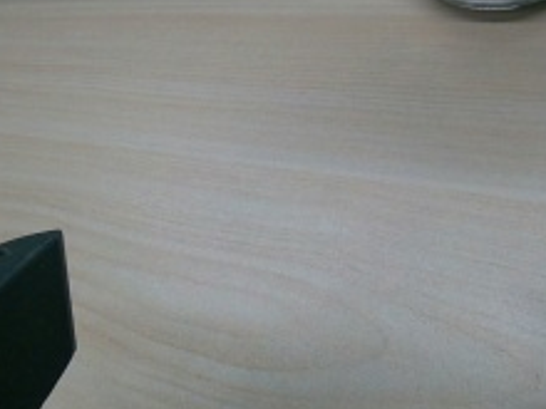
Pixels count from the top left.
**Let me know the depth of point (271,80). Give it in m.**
approximately 0.172 m

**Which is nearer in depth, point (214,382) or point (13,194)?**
point (214,382)

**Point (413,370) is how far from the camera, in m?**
approximately 0.104 m

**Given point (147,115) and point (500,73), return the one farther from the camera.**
point (147,115)

